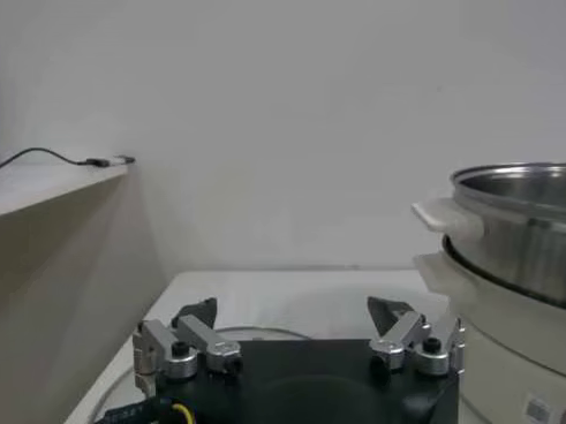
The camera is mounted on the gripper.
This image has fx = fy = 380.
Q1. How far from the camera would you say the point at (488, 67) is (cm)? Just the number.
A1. 64.6

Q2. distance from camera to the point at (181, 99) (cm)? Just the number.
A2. 69.6

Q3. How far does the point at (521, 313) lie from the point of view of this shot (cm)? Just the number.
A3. 30.8

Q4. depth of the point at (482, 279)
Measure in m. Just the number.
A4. 0.333

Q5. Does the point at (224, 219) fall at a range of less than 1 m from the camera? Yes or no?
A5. yes

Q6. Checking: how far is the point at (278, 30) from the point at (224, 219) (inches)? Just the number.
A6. 14.0

